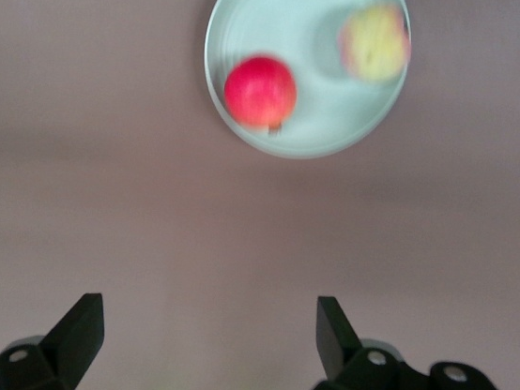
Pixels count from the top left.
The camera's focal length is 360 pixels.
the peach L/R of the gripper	right
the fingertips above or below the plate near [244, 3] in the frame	below
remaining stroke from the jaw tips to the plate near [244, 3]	25.4 cm
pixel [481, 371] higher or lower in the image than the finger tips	lower
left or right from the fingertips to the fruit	right
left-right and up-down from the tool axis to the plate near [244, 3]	right 2.1 cm and up 21.5 cm
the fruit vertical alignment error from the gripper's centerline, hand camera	up 11.5 cm
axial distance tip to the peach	21.6 cm
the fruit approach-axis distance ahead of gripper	21.6 cm
